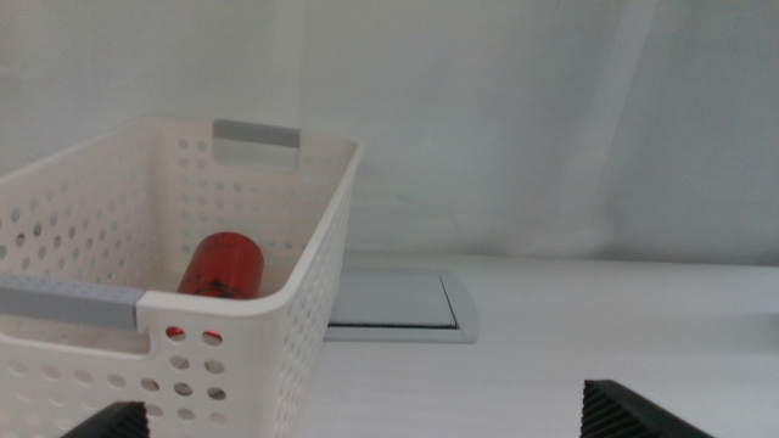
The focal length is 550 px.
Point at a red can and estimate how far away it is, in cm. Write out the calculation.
Pixel: (223, 275)
Edge pixels: (192, 261), (262, 269)
Span in pixels = sqrt((262 - 192)^2 + (269 - 261)^2) = 70 px
Physical span: about 5.3 cm
Depth = focal length * physical span / span in pixels = 550 * 5.3 / 70 = 41.6 cm
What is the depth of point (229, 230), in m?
0.474
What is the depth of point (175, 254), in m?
0.485
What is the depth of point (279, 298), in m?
0.231
